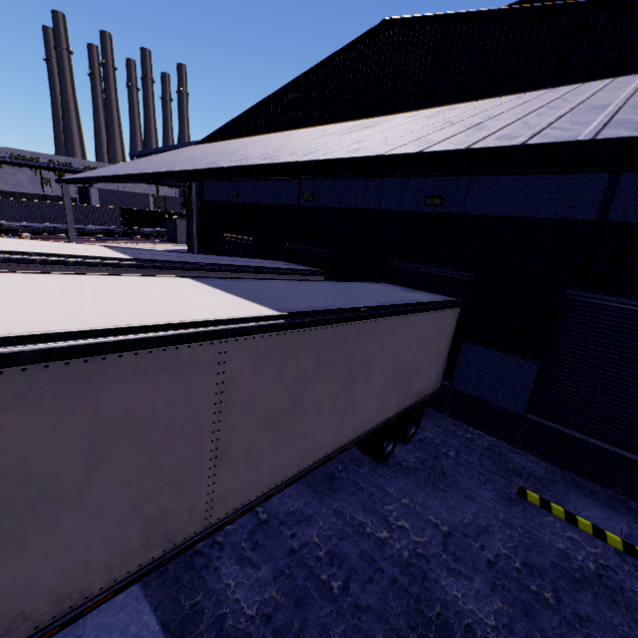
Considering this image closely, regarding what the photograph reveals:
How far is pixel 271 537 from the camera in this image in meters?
5.58

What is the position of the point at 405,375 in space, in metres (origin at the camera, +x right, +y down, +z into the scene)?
(2.00, 1.30, 7.38)

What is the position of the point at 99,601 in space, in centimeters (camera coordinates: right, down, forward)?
(-214, 275, 311)

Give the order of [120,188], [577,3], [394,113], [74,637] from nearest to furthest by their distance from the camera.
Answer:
[74,637] → [577,3] → [394,113] → [120,188]

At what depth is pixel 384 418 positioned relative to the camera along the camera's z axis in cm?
714

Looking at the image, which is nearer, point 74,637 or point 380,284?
point 74,637

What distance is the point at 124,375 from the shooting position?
276cm

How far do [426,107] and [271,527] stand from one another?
10911 mm

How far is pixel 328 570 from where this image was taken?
515 centimetres

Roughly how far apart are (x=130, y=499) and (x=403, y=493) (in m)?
5.74

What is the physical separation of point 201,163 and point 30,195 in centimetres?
5914

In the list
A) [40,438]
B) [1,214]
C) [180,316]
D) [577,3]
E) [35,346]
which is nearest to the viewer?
[35,346]

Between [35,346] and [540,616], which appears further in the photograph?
[540,616]

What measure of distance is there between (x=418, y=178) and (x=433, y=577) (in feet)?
30.9

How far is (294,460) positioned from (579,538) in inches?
246

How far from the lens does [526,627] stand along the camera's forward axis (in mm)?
4730

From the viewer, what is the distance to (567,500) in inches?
294

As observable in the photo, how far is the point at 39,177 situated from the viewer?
47.7 meters

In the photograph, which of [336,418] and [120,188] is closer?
[336,418]

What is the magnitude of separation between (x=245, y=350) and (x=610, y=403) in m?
8.66

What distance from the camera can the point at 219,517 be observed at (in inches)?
161

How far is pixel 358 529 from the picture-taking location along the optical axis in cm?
596

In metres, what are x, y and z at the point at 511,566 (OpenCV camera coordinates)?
(3.42, 4.39, 5.65)
